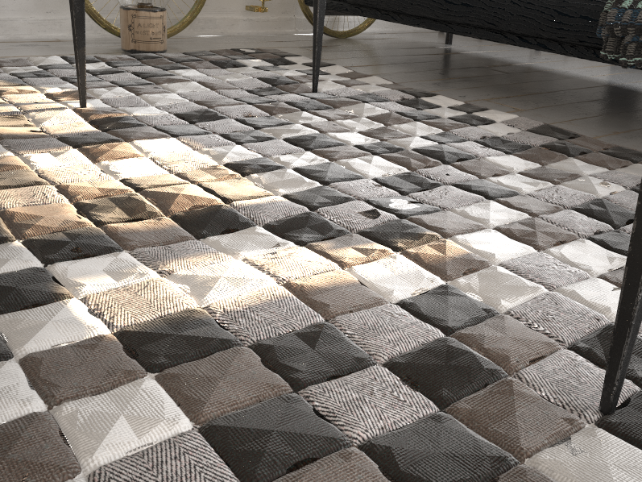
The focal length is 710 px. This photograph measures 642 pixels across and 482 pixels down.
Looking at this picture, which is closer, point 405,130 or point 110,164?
point 110,164

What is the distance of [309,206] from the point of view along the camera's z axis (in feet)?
3.95

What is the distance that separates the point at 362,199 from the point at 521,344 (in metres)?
0.51

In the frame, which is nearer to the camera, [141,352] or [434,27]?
[141,352]

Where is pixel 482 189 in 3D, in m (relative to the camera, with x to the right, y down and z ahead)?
(0.31, -0.10, 1.36)

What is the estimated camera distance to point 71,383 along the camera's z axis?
0.71 m

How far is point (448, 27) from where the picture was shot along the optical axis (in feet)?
7.79

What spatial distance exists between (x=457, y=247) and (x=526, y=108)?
1.27 meters

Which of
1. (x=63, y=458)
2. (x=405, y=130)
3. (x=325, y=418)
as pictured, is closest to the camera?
(x=63, y=458)

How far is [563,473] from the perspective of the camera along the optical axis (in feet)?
2.02

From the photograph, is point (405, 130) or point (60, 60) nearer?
point (405, 130)

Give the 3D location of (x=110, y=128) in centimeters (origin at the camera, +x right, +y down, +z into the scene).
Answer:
(-46, -25, 159)

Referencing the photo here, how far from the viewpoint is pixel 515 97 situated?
2359mm

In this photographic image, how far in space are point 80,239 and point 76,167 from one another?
0.35 metres

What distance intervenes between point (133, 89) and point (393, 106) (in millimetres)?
717

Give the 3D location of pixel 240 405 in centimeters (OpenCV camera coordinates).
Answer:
(-8, 16, 69)

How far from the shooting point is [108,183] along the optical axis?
1255 mm

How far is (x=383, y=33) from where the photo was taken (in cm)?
378

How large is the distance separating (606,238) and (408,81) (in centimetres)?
145

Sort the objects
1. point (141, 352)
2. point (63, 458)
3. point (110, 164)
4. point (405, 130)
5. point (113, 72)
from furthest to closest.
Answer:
1. point (113, 72)
2. point (405, 130)
3. point (110, 164)
4. point (141, 352)
5. point (63, 458)

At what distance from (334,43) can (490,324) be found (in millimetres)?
2622

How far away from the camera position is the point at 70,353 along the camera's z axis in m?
0.76

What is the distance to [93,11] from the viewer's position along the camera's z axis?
107 inches
